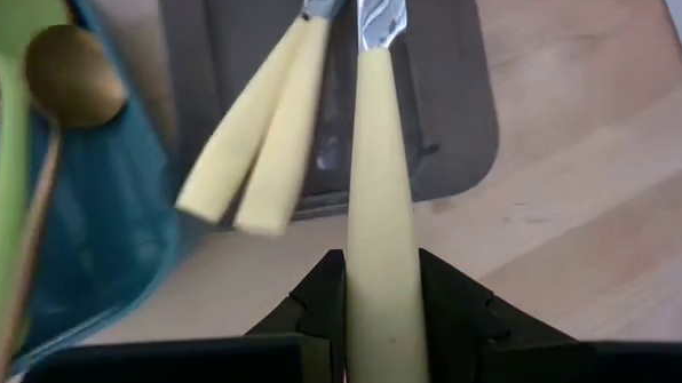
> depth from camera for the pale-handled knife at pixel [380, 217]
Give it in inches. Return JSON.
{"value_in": 3.6}
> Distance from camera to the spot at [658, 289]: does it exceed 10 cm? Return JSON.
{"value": true}
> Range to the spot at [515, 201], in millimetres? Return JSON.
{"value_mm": 232}
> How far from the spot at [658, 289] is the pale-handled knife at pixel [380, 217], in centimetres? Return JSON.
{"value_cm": 24.8}
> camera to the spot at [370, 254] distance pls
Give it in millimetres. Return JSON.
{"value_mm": 88}
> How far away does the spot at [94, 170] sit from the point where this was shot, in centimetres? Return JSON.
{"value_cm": 22.1}
